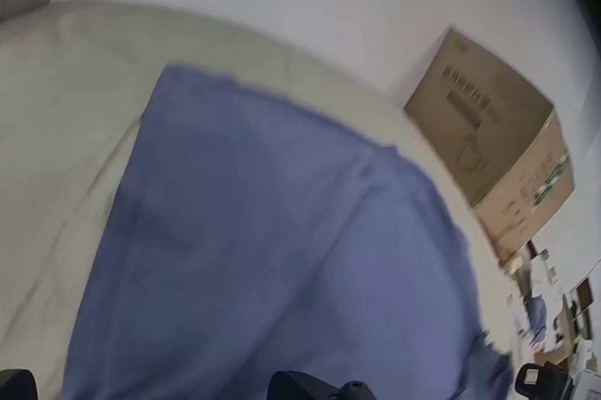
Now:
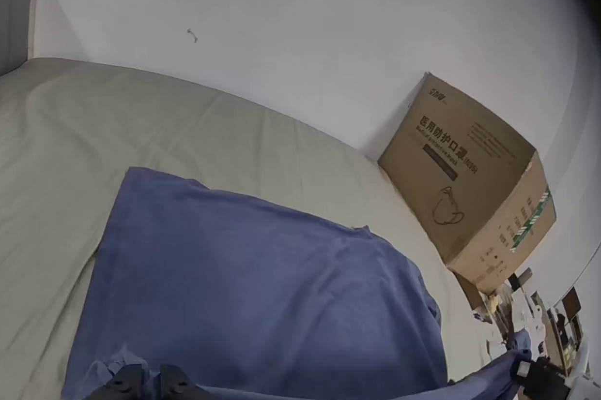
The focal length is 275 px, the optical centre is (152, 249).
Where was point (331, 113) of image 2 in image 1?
[357, 56]
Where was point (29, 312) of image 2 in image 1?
[73, 160]
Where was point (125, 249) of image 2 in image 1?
[169, 117]
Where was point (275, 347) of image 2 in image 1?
[324, 215]
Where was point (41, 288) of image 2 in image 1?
[86, 142]
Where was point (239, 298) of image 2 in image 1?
[284, 168]
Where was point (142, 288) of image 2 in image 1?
[189, 146]
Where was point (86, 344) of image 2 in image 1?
[135, 185]
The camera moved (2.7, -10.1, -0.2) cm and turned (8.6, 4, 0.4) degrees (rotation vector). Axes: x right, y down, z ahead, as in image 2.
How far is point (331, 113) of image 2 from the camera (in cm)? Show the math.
Same point in image 1: (357, 56)
Lens distortion: too large to triangulate
Depth ≈ 84.1 cm
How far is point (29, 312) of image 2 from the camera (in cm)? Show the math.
Same point in image 1: (73, 160)
Lens distortion: too large to triangulate
Depth ≈ 23.4 cm
